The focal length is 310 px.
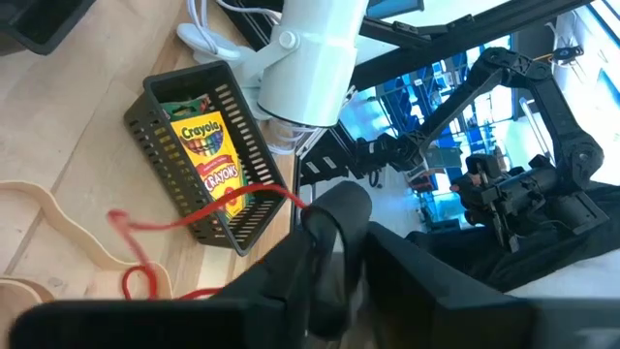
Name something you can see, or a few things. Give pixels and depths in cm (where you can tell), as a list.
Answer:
- black mesh tray (159, 170)
- yellow-and-green crayon box (209, 154): 28.4 cm

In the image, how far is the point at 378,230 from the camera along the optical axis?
0.321ft

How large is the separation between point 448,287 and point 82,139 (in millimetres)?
254

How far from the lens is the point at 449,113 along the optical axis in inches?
26.41

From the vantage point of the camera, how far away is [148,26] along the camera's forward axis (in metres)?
0.302

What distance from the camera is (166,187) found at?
0.885 ft

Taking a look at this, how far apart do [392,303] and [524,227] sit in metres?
0.570

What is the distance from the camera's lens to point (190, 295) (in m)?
0.270

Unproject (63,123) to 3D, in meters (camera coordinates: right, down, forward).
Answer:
(-0.171, -0.037, 0.213)

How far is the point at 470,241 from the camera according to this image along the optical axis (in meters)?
0.647

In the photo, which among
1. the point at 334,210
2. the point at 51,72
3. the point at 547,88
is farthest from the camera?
the point at 547,88

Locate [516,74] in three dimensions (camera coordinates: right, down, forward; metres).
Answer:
(0.398, -0.201, 0.603)

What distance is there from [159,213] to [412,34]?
40.6cm

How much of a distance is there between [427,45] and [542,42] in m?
5.210

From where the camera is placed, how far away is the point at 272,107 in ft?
1.205

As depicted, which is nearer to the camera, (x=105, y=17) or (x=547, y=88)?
(x=105, y=17)

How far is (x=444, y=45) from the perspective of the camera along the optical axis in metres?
0.456

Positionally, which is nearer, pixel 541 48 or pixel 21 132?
pixel 21 132
